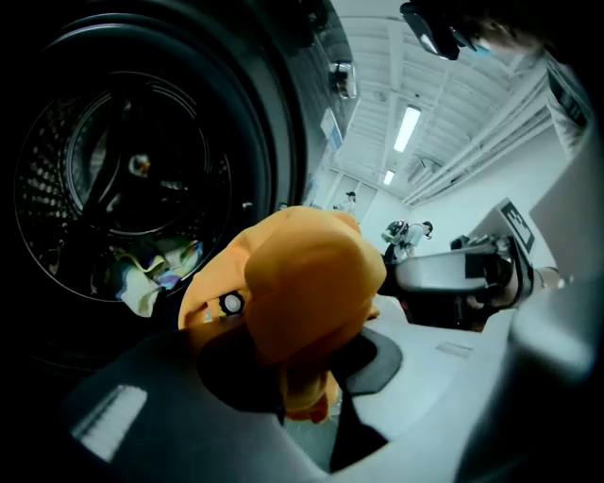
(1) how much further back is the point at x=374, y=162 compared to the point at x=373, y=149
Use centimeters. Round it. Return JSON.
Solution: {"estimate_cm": 61}
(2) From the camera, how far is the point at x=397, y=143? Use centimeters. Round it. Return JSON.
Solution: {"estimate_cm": 194}
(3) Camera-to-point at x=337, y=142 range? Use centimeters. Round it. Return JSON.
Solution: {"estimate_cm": 24}
